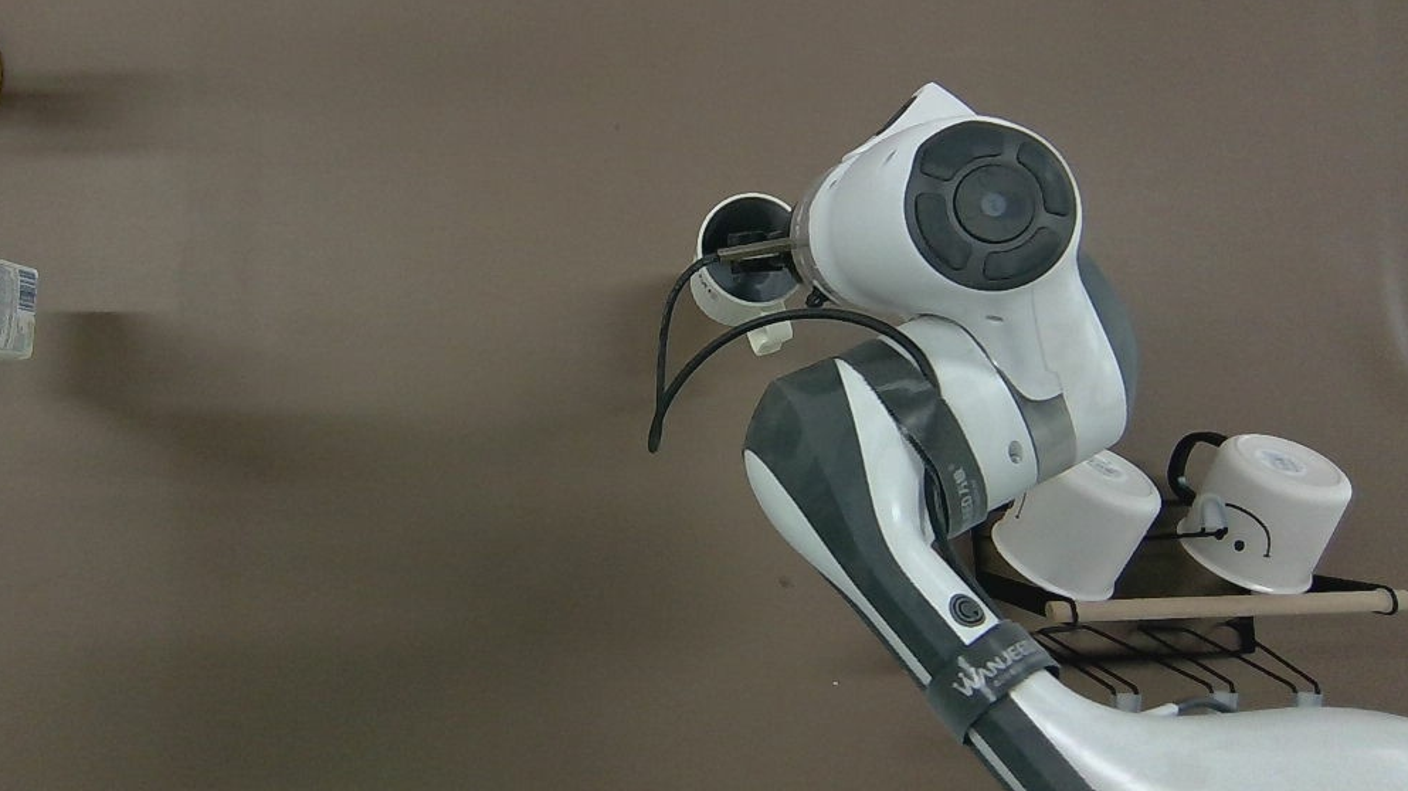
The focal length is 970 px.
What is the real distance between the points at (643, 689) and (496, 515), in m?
0.192
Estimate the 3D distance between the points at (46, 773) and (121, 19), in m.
0.660
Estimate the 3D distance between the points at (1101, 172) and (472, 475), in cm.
62.4
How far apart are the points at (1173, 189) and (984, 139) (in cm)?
60.5
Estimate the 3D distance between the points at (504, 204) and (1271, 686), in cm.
76.6
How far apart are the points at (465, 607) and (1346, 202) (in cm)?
86.3
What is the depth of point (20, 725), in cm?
81.3
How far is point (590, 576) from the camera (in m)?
0.838
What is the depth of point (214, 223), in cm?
86.8
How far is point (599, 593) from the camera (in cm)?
83.6
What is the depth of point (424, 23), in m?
0.887
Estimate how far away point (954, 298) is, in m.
0.401
